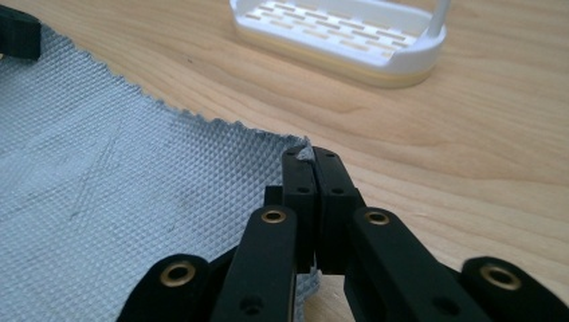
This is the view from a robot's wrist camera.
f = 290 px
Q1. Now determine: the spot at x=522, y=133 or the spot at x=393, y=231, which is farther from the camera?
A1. the spot at x=522, y=133

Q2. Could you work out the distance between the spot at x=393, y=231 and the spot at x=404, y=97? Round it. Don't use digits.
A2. fourteen centimetres

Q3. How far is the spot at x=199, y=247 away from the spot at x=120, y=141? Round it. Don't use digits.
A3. nine centimetres

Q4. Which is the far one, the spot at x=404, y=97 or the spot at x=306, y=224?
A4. the spot at x=404, y=97

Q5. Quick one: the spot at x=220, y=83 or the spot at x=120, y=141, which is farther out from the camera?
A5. the spot at x=220, y=83

